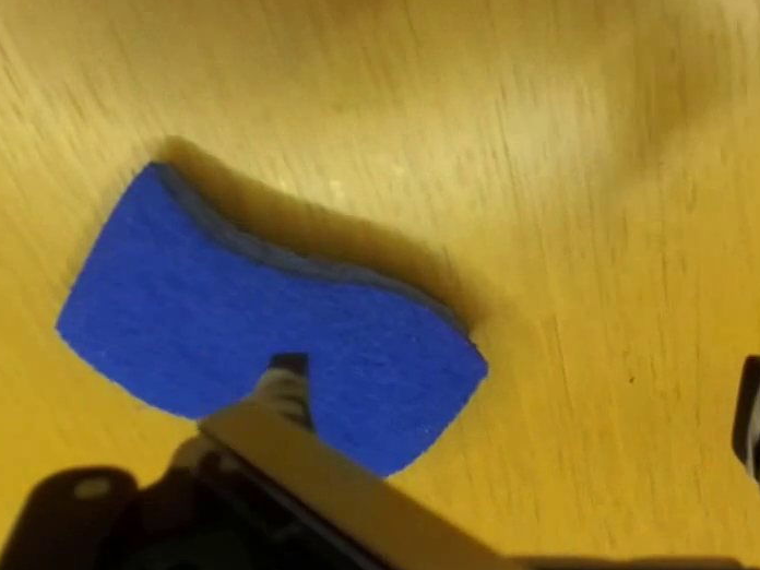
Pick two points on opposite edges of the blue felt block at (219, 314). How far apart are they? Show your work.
True size ≈ 11.1 cm
Edge pixels: (92, 250), (443, 428)
Size in pixels = √((443 − 92)² + (428 − 250)²) = 394 px
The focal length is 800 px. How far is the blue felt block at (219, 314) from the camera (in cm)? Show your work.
Depth = focal length × true size / size in pixels = 800 × 11.1 / 394 = 22.5 cm
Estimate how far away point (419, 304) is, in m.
0.215
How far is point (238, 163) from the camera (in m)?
0.217
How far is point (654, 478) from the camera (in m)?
0.261
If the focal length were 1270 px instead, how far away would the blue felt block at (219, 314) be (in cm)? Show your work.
Depth = focal length × true size / size in pixels = 1270 × 11.1 / 394 = 35.8 cm
